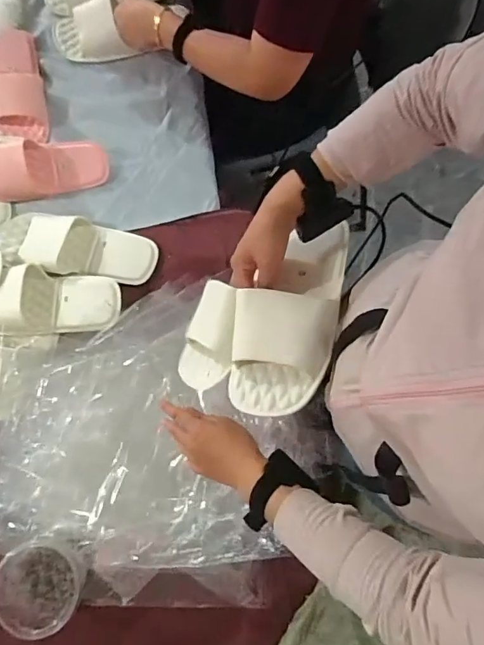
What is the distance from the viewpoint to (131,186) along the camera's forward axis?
2.580ft

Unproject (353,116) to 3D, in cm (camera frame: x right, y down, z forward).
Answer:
(11.3, -21.0, 45.5)

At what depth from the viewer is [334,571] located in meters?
0.402

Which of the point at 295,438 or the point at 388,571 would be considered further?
the point at 295,438

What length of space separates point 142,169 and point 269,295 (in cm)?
41.1

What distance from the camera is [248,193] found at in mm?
1049

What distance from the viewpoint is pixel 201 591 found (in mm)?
644

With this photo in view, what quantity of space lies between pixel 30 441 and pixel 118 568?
217mm

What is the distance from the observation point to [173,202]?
792 millimetres

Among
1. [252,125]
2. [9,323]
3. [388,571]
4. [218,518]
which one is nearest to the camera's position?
[388,571]

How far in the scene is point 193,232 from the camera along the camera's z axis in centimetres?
77.3

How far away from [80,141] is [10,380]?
0.419 meters

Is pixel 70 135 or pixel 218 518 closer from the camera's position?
pixel 218 518

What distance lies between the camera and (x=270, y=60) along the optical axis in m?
0.649

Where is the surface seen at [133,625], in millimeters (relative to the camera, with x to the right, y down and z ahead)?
(-151, 424, 639)

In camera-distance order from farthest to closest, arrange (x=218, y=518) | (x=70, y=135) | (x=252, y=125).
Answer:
1. (x=252, y=125)
2. (x=70, y=135)
3. (x=218, y=518)

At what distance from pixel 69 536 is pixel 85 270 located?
40.2cm

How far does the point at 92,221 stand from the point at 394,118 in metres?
0.529

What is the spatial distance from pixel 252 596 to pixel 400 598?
0.339 meters

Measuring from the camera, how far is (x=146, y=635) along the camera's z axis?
0.638m

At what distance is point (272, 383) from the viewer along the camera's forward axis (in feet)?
1.713

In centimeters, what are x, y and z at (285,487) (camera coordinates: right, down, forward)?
(4.5, 17.1, 47.2)

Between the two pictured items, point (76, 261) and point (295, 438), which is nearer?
point (295, 438)
